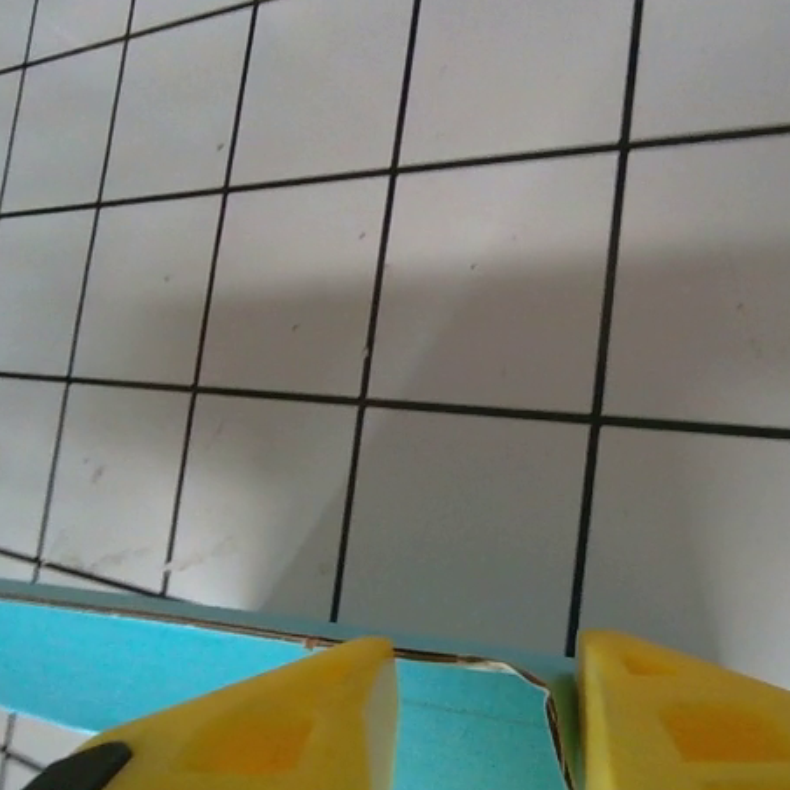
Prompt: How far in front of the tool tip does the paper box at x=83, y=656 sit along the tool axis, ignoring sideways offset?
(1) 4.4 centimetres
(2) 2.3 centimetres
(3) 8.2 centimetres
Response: (1) 4.4 centimetres

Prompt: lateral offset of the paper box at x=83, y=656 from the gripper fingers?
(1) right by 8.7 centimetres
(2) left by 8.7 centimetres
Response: (2) left by 8.7 centimetres

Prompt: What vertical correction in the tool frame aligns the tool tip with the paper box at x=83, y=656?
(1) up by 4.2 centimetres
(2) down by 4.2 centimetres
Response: (2) down by 4.2 centimetres

